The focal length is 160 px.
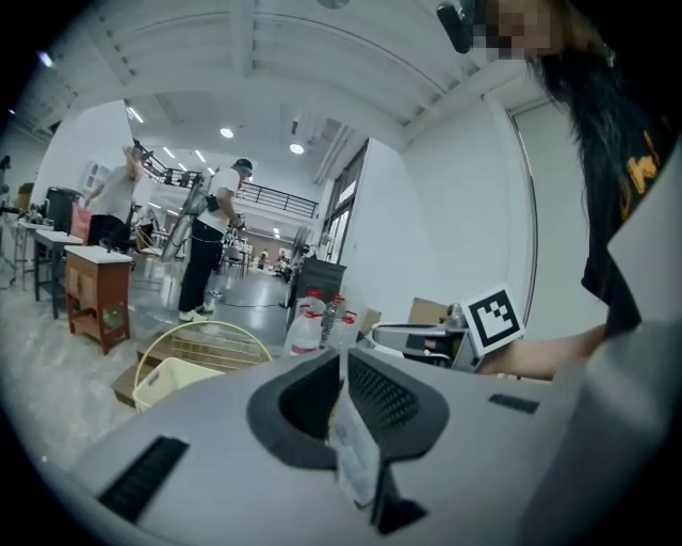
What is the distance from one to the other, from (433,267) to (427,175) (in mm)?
882

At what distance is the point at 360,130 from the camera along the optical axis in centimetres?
142.7

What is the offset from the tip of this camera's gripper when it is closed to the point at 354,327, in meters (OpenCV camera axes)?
(0.092, 0.417, 1.180)

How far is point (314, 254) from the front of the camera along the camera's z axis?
16.397 feet

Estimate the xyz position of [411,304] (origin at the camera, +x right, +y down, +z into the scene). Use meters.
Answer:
(0.537, 0.256, 1.172)

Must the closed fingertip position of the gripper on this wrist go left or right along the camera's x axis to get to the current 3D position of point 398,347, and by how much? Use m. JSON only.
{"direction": "right", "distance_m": 0.066}

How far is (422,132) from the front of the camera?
1.347 meters

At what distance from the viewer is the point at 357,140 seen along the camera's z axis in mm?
3966

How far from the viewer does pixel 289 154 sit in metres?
5.803

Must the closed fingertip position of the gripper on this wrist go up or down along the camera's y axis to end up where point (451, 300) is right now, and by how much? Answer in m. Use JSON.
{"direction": "down", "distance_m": 0.125}

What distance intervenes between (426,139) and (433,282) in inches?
59.22

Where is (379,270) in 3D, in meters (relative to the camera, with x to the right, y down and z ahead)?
(0.401, -0.011, 1.687)

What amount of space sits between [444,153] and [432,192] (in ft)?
1.320

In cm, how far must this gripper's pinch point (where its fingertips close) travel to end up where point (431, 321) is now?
105.4

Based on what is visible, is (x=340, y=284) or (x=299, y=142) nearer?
(x=340, y=284)

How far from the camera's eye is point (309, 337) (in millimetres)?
1117

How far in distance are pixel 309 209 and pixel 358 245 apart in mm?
5548

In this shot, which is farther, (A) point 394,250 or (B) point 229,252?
(B) point 229,252

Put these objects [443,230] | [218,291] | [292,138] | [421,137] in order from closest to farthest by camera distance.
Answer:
[443,230] < [421,137] < [218,291] < [292,138]

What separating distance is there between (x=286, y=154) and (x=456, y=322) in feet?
26.122

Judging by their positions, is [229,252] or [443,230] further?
[229,252]

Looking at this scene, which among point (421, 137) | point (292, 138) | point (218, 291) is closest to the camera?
point (421, 137)

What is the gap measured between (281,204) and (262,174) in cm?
162.6

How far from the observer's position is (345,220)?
13.127 ft

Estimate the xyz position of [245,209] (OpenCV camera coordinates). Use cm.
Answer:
(-412.5, -264.2, 602.0)

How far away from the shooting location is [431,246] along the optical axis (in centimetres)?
111.8

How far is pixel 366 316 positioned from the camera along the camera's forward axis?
162.5 centimetres
